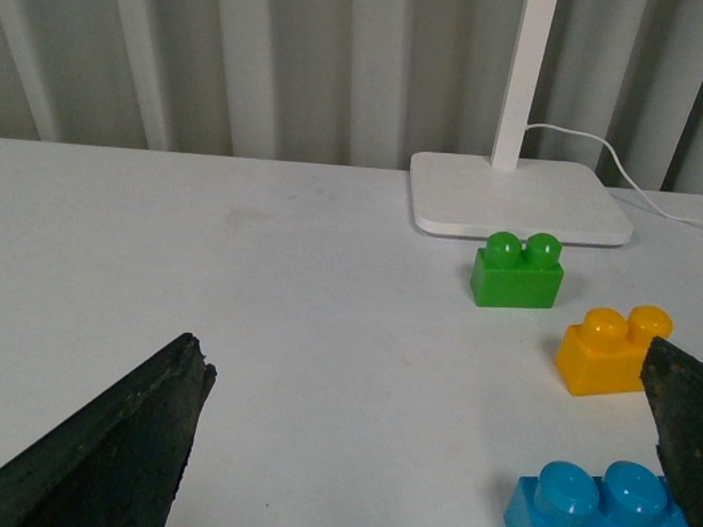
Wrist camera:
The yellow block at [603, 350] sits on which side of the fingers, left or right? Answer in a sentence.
To center on the yellow block at [603, 350], the arm must translate right.
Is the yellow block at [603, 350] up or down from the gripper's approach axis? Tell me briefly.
Shift down.
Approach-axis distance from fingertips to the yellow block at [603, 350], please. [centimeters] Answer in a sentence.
In the pointing direction, the distance still to close between the jaws and the yellow block at [603, 350] is 18.3 cm.
